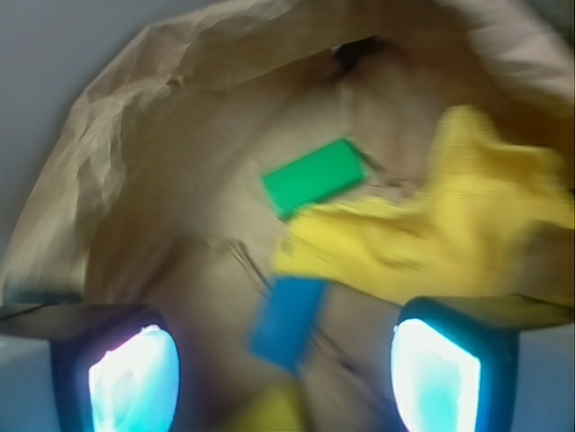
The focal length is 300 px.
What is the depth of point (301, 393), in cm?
16.5
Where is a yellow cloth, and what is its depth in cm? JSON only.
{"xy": [450, 234], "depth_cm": 16.9}
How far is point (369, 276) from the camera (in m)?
0.18
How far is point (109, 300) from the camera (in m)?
0.17
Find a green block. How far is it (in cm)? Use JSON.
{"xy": [314, 176], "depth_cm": 18.1}
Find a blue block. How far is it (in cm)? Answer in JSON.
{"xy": [288, 322], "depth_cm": 15.9}
